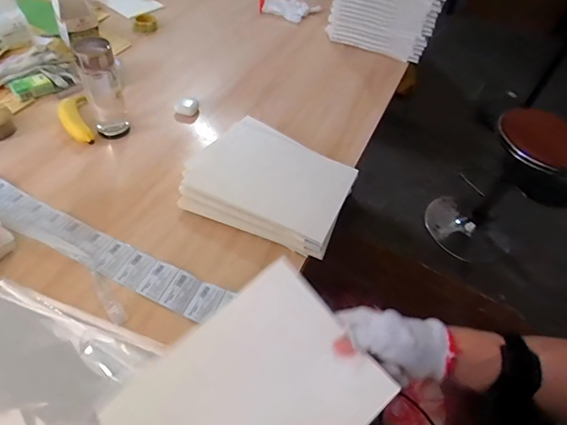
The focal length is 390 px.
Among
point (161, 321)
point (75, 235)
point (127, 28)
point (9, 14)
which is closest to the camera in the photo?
point (161, 321)

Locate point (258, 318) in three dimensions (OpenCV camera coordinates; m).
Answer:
(-0.030, 0.123, 0.461)

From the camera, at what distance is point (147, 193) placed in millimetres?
688

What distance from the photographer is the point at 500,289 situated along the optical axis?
1680 millimetres

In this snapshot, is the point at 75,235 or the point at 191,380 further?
the point at 75,235

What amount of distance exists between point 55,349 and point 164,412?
0.187 m

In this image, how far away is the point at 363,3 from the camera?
103.8 centimetres

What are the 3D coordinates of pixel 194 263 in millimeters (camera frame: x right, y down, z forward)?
(-145, 83, 629)

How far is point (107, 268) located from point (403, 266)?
0.776 meters

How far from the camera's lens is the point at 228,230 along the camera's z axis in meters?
0.653

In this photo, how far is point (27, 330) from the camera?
1.687 feet

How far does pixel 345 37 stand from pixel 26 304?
3.368ft

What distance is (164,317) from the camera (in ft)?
1.825

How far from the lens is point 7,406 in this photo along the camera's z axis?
472 mm

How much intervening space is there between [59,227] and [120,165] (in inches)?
6.79

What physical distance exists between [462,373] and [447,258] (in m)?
1.387

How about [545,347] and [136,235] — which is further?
[136,235]

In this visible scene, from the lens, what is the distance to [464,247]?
171.5 cm

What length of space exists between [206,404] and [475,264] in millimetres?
1557

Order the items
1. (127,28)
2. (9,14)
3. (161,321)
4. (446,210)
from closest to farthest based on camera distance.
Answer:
(161,321), (9,14), (127,28), (446,210)

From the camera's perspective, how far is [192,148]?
2.555ft

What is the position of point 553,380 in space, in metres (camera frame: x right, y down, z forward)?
(0.266, 0.165, 0.408)

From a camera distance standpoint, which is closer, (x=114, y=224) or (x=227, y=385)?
(x=227, y=385)
